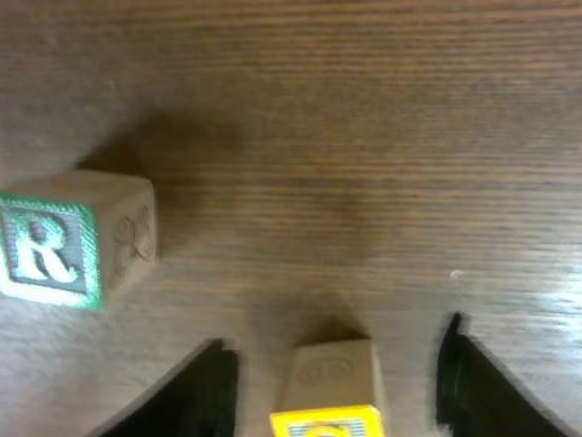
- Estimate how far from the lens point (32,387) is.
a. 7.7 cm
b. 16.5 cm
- b. 16.5 cm
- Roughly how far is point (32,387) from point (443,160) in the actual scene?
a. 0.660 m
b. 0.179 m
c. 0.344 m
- b. 0.179 m
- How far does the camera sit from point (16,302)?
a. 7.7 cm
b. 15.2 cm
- b. 15.2 cm
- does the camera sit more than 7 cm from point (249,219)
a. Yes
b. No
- a. Yes
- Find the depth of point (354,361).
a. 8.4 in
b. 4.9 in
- b. 4.9 in
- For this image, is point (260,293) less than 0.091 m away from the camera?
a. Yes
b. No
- b. No
